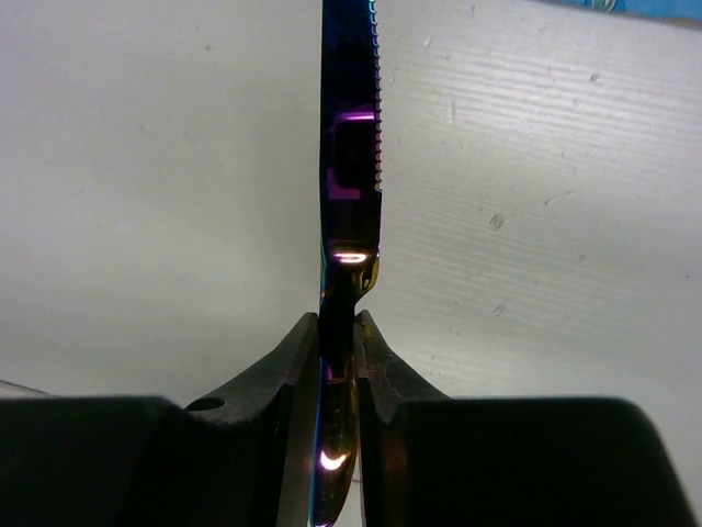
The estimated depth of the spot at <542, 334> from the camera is 22.6 cm.
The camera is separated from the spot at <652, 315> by 21.9 cm.
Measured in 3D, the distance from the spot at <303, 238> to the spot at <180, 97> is 10.1 cm.
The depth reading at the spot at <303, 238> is 23.3 cm.
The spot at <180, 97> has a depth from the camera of 23.1 cm.
